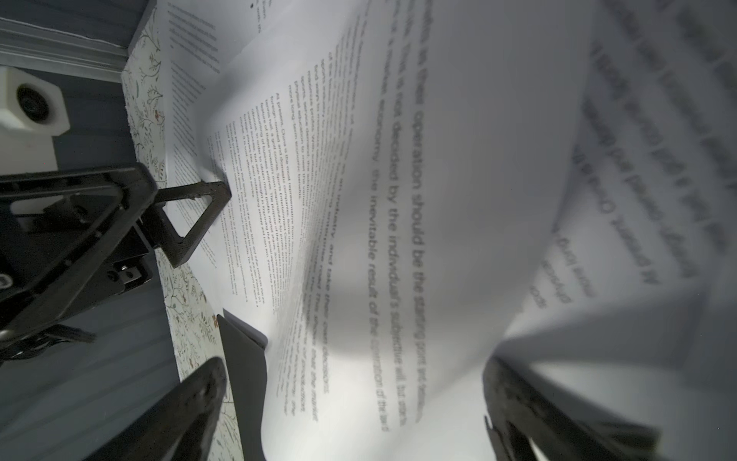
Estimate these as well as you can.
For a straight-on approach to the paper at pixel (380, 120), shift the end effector 11 mm right and 76 mm up.
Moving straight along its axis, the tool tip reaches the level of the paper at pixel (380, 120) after 47 mm.
